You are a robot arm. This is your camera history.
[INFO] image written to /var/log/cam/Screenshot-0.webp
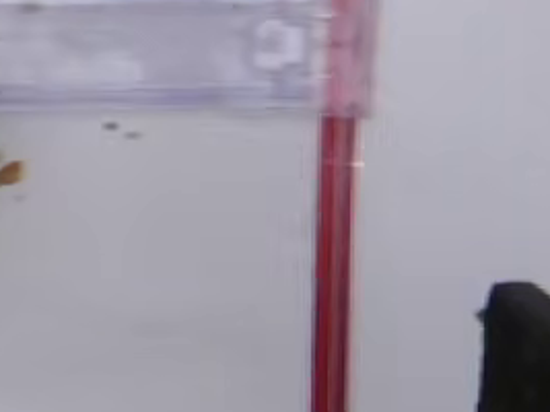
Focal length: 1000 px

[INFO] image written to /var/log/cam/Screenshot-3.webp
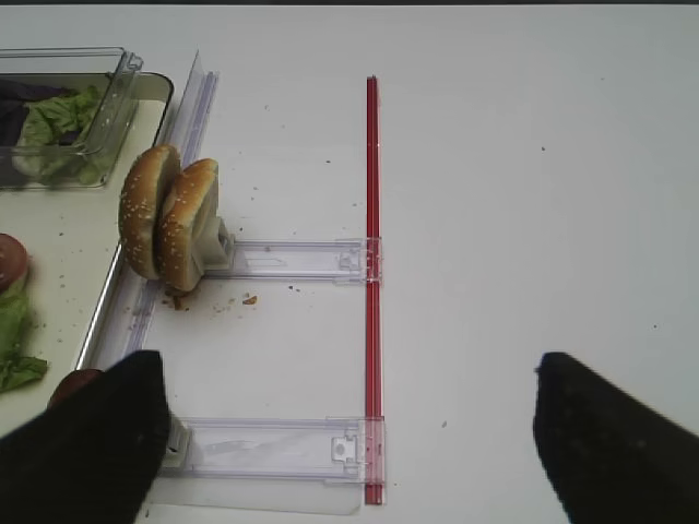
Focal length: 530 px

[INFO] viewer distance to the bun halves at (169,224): 0.327 metres
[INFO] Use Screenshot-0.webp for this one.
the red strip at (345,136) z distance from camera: 0.270 metres
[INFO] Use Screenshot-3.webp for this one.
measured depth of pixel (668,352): 0.361 metres
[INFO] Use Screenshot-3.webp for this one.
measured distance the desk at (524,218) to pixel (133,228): 0.291 metres
